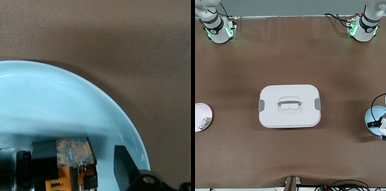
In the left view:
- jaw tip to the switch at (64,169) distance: 37 mm
